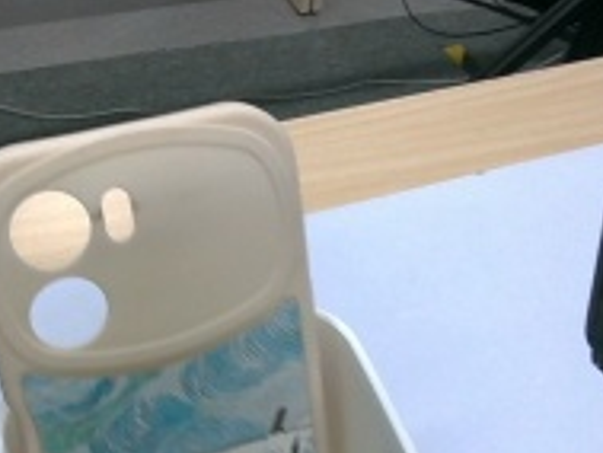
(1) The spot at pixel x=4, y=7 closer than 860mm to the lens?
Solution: No
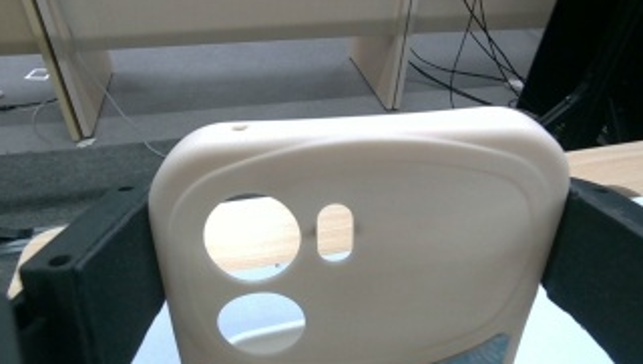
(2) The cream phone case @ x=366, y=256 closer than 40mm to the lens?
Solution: No
